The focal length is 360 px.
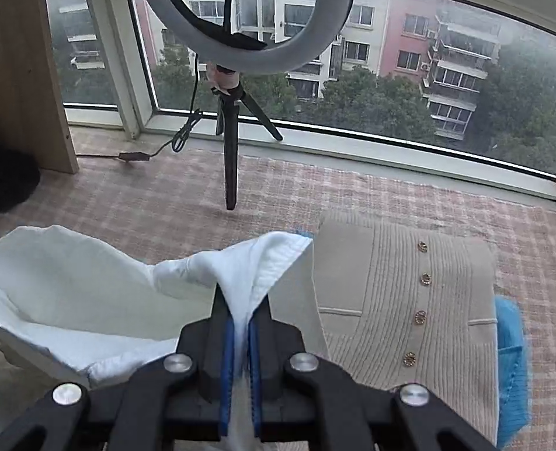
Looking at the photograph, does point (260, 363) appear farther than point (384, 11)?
No

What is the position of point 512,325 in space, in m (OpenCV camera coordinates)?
(0.258, 0.112, 0.321)

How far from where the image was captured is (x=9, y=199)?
1.707 feet

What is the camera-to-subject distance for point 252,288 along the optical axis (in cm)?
11.3

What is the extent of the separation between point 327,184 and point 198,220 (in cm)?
21.2

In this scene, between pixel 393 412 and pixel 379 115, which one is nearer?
pixel 393 412

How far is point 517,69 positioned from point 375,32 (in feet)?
0.803

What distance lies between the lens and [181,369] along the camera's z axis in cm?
7.8

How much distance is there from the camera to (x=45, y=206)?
0.529 metres

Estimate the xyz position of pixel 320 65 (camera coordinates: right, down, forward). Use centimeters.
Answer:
(7.3, -25.5, 53.1)

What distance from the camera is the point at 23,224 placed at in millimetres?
505

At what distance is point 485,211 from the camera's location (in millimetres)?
544

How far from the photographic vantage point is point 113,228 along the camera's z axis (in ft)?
1.671

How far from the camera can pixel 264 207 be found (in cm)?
54.0

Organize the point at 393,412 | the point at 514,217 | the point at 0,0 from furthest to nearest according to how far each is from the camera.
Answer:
the point at 514,217
the point at 0,0
the point at 393,412

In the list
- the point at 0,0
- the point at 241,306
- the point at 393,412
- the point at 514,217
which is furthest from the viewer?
the point at 514,217

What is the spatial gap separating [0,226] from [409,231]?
0.643 meters

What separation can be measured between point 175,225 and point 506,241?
0.532 metres

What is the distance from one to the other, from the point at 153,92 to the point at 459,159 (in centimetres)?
58.9

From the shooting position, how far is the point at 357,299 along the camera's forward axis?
0.296 meters

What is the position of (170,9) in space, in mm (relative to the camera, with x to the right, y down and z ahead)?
(-120, -249, 345)

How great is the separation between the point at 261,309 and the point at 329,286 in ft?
0.660
